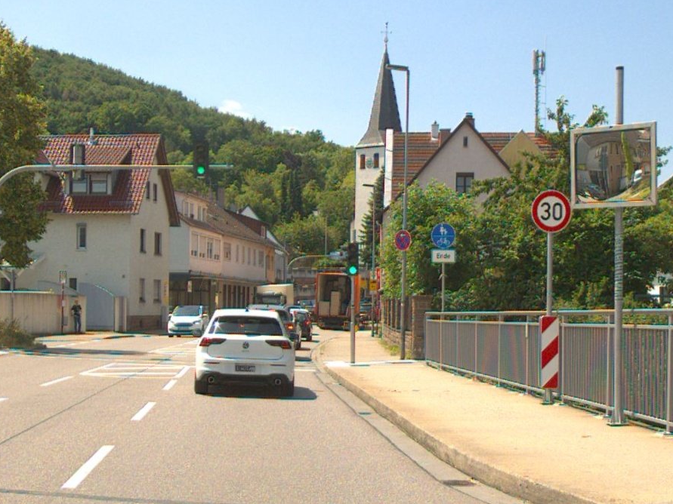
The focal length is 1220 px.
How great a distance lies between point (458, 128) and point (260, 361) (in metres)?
49.4

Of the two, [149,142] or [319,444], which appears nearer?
[319,444]

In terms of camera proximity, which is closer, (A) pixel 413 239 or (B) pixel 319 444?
(B) pixel 319 444

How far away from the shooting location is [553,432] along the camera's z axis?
1344 centimetres

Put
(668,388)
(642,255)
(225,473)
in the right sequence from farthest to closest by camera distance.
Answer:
(642,255) > (668,388) > (225,473)

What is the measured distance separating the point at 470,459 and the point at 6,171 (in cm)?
3004

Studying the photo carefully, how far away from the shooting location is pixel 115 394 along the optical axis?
65.1ft

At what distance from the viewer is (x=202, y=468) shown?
11199mm

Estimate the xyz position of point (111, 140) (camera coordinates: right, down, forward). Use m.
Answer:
(-14.29, -6.72, 77.28)

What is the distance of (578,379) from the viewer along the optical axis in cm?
1711

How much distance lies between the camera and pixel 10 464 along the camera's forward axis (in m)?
11.2

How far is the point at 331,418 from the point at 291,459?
4.82 m

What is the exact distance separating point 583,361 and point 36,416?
7571 mm

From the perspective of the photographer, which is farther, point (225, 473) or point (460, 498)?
point (225, 473)

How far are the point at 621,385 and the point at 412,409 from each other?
10.8 ft

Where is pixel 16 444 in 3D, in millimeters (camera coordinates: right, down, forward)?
(-3377, 1931, 12732)

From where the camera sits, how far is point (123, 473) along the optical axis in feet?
35.6

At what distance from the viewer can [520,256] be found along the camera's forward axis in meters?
34.6

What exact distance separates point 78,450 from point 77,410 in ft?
15.0

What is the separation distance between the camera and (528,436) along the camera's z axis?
13.0 metres

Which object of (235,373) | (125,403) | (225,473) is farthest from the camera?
(235,373)

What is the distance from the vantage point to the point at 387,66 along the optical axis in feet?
118

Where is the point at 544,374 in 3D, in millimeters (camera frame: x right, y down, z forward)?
(3028, 1712, 17828)
